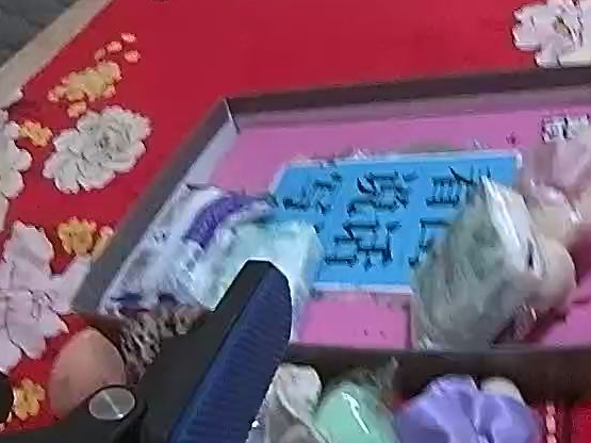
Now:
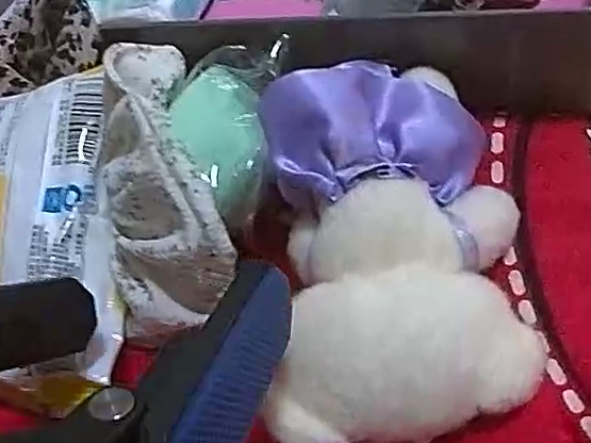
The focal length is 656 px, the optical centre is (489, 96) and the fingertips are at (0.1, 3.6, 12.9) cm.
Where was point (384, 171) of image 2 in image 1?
out of view
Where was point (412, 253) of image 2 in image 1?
out of view
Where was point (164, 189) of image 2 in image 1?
out of view
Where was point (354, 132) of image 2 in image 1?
[464, 439]
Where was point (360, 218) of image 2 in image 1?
out of view
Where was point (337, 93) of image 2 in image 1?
[448, 413]
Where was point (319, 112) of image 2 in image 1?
[440, 428]
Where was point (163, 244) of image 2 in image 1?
out of view
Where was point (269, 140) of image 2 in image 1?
out of view
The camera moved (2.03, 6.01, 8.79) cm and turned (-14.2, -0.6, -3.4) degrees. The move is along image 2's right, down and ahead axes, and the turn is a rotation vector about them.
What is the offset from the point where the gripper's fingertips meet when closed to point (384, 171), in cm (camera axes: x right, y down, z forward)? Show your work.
In image 1: out of view, so can't triangulate
Depth by eye ≈ 15.4 cm
Right of the camera = (x − centre x) × depth ÷ focal length = (384 − 489) × 15.4 ÷ 656 = -2.5 cm
Down from the camera = (y − centre y) × depth ÷ focal length = (171 − 96) × 15.4 ÷ 656 = 1.8 cm
Offset = (right, down, depth) − fingertips = (-2.5, 1.8, 15.4) − (0.1, 3.6, 12.9) = (-2.6, -1.8, 2.5) cm
Between the fingers? no
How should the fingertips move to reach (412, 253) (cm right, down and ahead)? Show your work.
In image 1: out of view, so can't triangulate
Depth by eye ≈ 14.4 cm
Right of the camera = (x − centre x) × depth ÷ focal length = (412 − 489) × 14.4 ÷ 656 = -1.7 cm
Down from the camera = (y − centre y) × depth ÷ focal length = (253 − 96) × 14.4 ÷ 656 = 3.4 cm
Offset = (right, down, depth) − fingertips = (-1.7, 3.4, 14.4) − (0.1, 3.6, 12.9) = (-1.8, -0.2, 1.5) cm
Between the fingers? maybe
